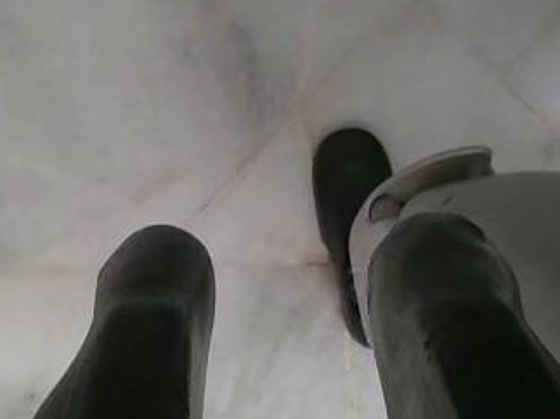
(1) Who's farther from the camera here, the point at (253, 354) or the point at (384, 286)?
Solution: point at (253, 354)
(2) How far back from the lens is the point at (134, 154) in centimeters? Digits only.
Solution: 58.3
(3) Less than 150 centimetres from the camera: is that where the point at (340, 378) is? True or false?
Solution: true
